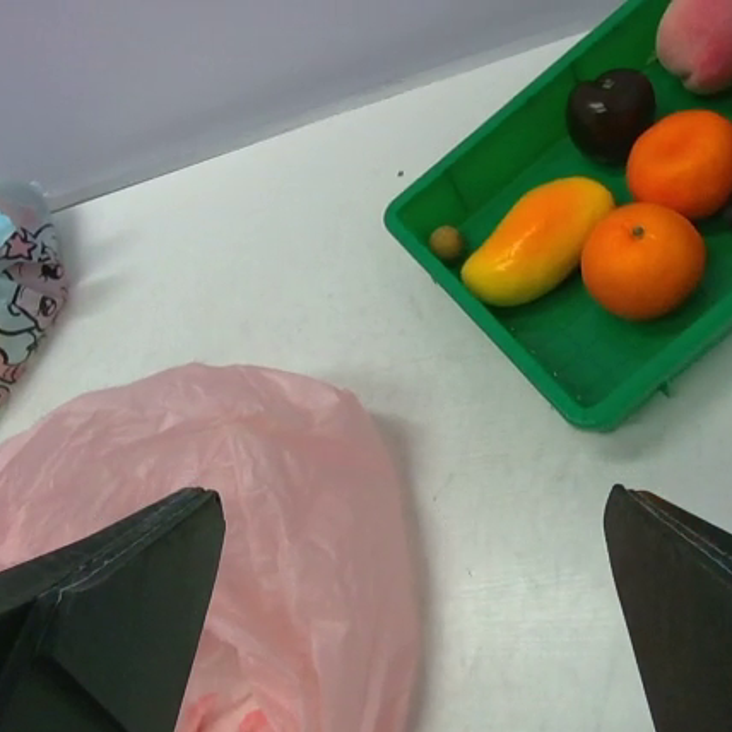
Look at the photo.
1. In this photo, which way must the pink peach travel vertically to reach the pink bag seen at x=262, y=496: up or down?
Down.
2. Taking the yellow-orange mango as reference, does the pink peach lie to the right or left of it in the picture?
Right.
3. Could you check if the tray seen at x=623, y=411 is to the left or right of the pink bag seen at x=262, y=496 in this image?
Right.
